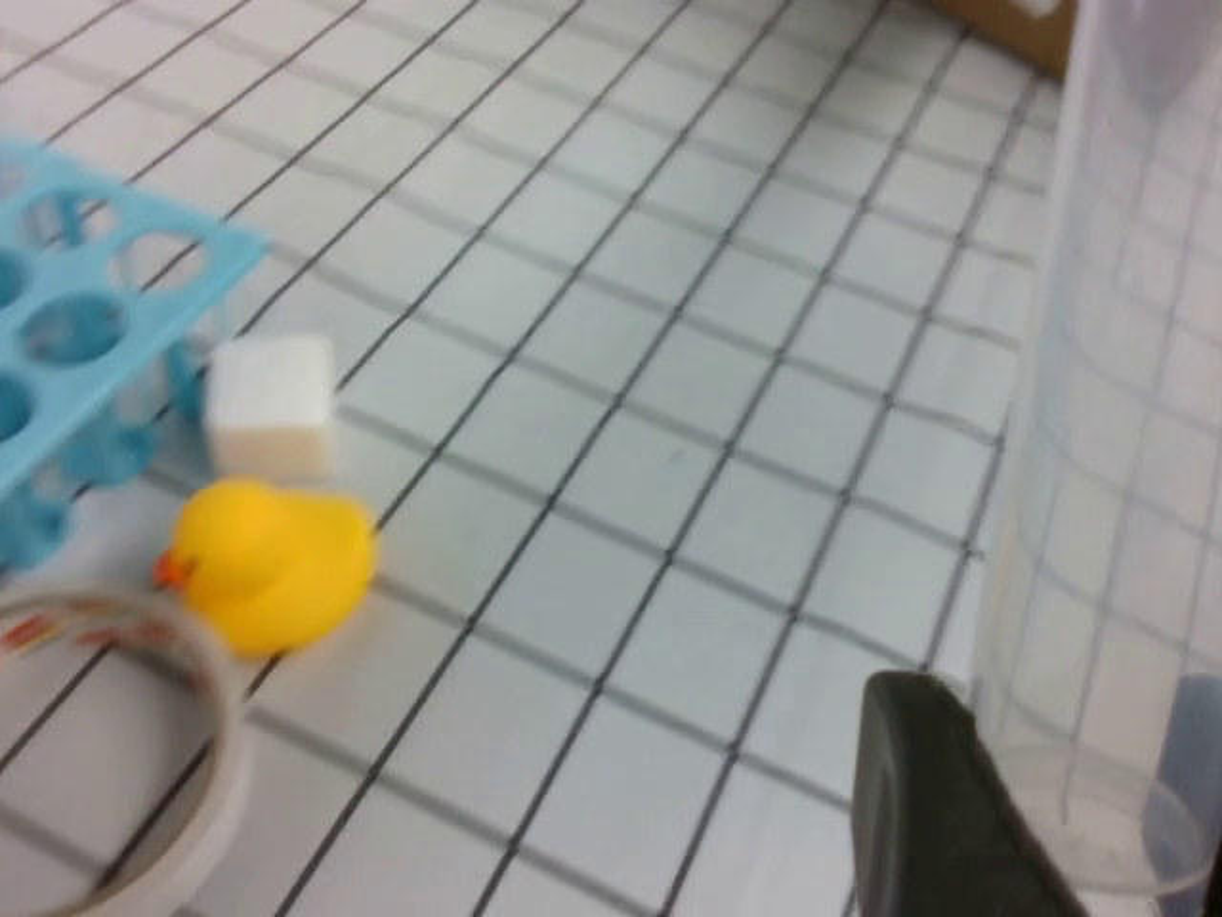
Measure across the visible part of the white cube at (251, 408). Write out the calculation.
Actual span ≈ 3.4 cm
Endpoints: (205, 408), (333, 408)
Apparent span = 333 - 205 = 128 px
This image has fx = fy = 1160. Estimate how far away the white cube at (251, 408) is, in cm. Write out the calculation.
Depth = focal length · actual span / apparent span = 1160 · 3.4 / 128 = 30.8 cm
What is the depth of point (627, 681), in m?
0.32
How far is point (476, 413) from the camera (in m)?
0.37
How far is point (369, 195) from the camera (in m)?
0.44
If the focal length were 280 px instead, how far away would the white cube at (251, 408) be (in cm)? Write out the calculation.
Depth = focal length · actual span / apparent span = 280 · 3.4 / 128 = 7.4 cm
